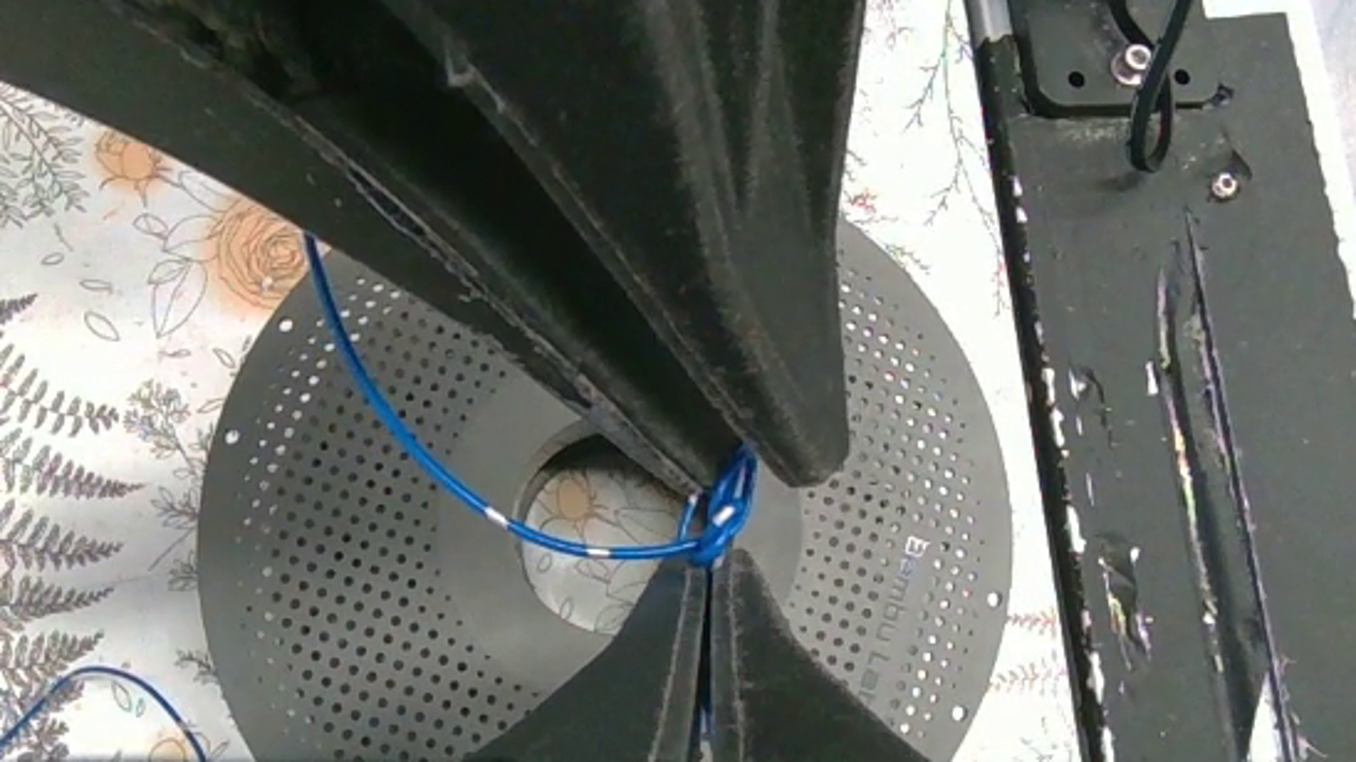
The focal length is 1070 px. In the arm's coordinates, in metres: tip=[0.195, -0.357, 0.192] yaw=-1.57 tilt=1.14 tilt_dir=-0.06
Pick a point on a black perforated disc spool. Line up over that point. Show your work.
Black perforated disc spool: pixel (392, 644)
Where the gripper would land: (646, 647)
Gap right in the image: about -0.063 m
Gap up in the image: about -0.005 m
Image right, in the arm's axes = (cos(yaw), sin(yaw)) = (cos(-1.57), sin(-1.57)) = (0.001, -1.000)
Image up, in the arm's axes = (-sin(yaw), cos(yaw)) = (1.000, 0.001)
Move = gap right * image right + gap up * image up = -0.063 * (0.001, -1.000) + (-0.005) * (1.000, 0.001) = (-0.005, 0.063) m
New position = tip + move = (0.195, -0.357) + (-0.005, 0.063) = (0.190, -0.294) m
Distance to move = sqrt((-0.005)^2 + 0.063^2) = 0.063 m
Lined up already (within 0.02 m)? 0.063 >= 0.02, so no
